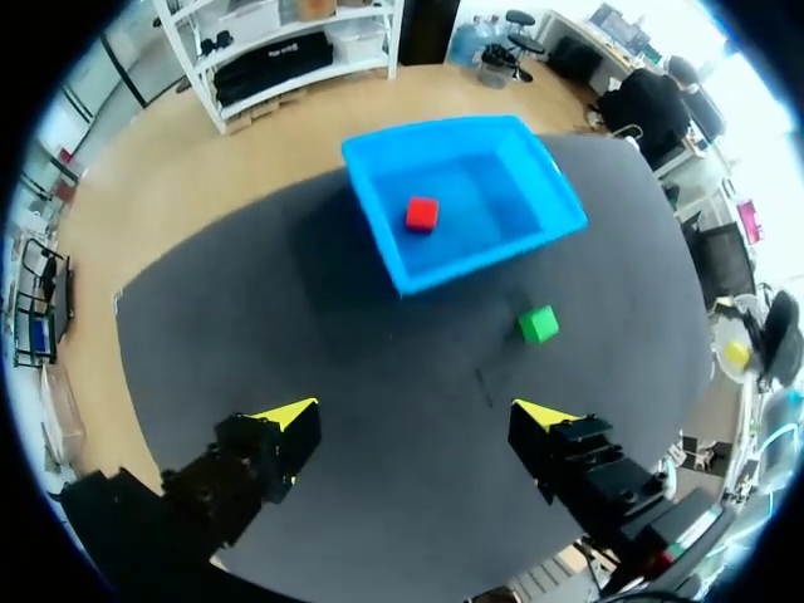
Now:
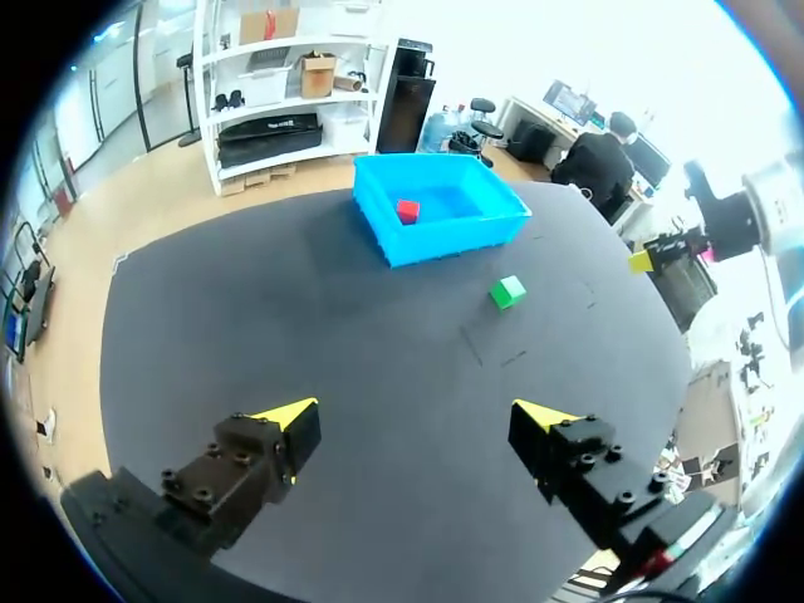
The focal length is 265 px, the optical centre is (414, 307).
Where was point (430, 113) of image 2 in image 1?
[458, 23]
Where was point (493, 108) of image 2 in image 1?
[531, 21]
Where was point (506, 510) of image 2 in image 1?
[489, 524]
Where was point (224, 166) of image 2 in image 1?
[225, 105]
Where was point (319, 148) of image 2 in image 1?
[331, 68]
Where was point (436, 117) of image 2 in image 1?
[466, 28]
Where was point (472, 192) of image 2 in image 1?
[512, 165]
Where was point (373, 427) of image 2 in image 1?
[383, 469]
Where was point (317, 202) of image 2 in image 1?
[308, 198]
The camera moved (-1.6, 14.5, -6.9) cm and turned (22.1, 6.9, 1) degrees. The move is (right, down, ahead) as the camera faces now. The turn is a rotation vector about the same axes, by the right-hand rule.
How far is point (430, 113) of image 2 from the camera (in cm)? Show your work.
Match in image 1: (458, 23)
Lens distortion: too large to triangulate
Estimated depth ≈ 174.5 cm
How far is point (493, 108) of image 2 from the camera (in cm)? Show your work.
Match in image 1: (531, 21)
Lens distortion: too large to triangulate
Estimated depth ≈ 176.9 cm
